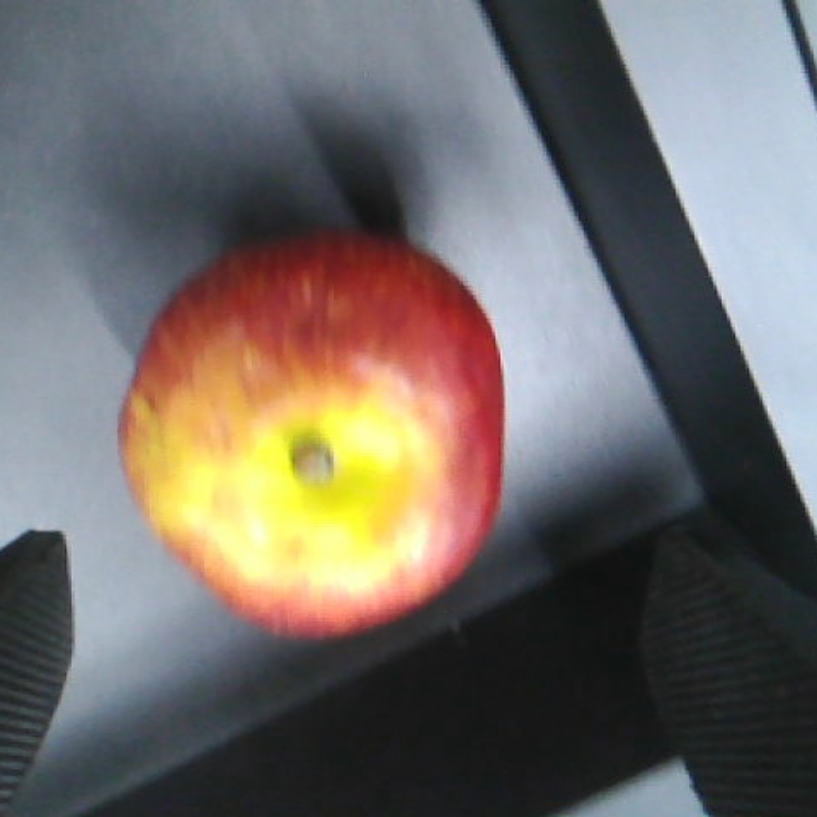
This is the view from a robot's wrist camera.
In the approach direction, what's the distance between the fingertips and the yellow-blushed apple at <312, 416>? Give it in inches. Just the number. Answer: 0.8
